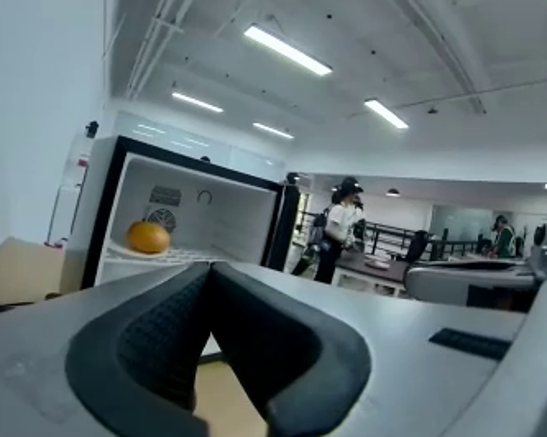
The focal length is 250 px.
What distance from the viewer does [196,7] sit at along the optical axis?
224.6cm

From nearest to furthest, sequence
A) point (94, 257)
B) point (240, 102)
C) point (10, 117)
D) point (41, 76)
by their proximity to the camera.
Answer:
point (94, 257), point (10, 117), point (41, 76), point (240, 102)

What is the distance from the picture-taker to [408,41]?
8.440 ft

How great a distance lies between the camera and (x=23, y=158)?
0.615 metres

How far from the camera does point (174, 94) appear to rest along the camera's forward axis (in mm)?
3934

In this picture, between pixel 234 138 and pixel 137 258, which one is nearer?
pixel 137 258

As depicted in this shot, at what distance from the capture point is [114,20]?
1271mm

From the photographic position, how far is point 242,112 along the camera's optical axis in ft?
15.857

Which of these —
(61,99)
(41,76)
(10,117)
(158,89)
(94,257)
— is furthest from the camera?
(158,89)

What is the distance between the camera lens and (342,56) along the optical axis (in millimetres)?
3081

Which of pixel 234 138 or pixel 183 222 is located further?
pixel 234 138

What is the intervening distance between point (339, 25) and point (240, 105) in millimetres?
2789

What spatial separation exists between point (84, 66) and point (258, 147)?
4231 mm

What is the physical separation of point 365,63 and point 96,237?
3.959 metres

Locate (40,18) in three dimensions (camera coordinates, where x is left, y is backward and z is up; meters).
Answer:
(0.615, -0.322, 0.510)

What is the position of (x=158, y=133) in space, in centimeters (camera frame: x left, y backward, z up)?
(206.3, -397.1, 148.3)

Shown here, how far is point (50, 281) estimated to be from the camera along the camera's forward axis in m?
0.567

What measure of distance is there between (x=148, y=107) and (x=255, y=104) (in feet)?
7.362

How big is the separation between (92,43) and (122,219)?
138.9 centimetres

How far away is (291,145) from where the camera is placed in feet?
17.972

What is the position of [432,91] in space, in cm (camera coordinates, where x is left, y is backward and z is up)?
(-269.2, -353.2, 182.0)

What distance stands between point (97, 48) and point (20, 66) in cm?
129.7

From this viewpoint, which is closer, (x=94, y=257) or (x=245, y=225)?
(x=94, y=257)
